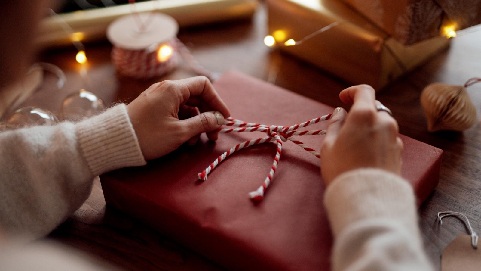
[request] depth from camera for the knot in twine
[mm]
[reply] around 474 mm
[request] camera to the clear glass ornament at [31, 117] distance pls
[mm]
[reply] around 521 mm
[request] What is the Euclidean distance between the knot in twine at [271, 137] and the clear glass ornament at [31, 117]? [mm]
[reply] around 231 mm
